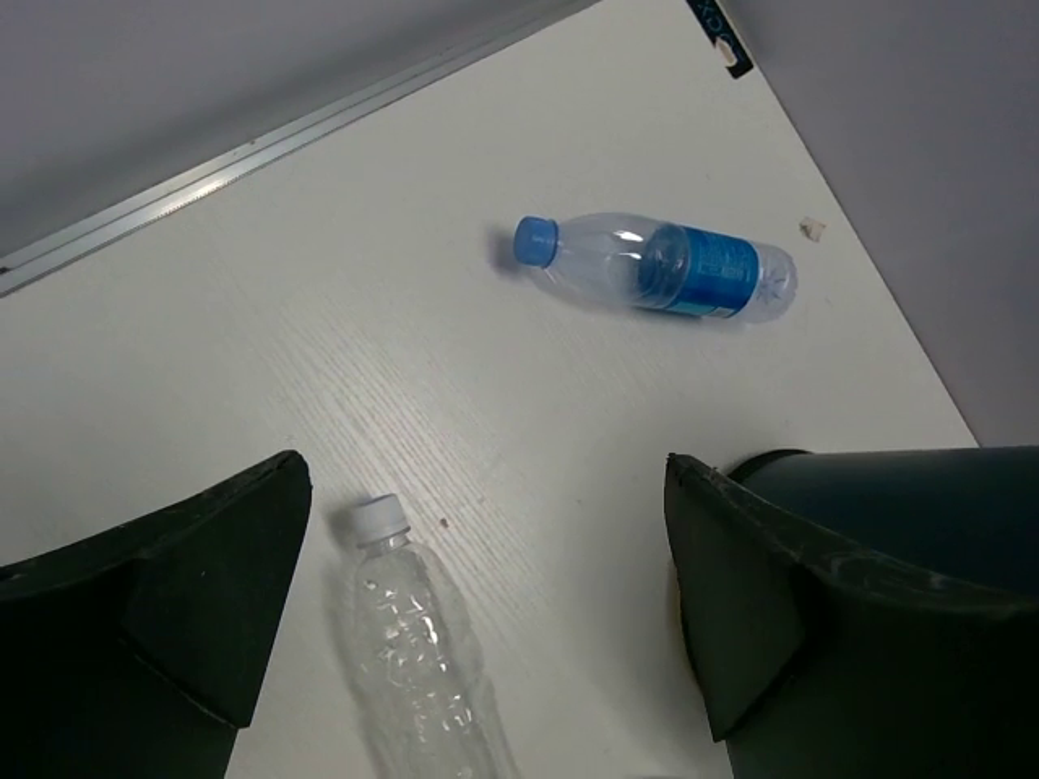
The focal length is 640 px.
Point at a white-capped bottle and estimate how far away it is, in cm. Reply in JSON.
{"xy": [414, 635], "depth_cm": 39.7}
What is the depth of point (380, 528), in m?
0.362
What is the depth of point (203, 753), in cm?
9.9
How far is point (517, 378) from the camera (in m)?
0.450
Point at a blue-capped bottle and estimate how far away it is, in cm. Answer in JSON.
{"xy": [658, 268], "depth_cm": 44.5}
